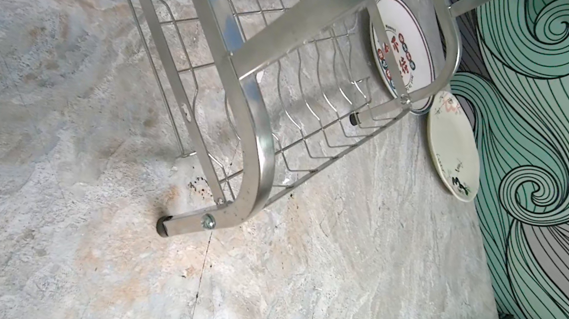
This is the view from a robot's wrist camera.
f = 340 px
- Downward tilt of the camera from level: 44°
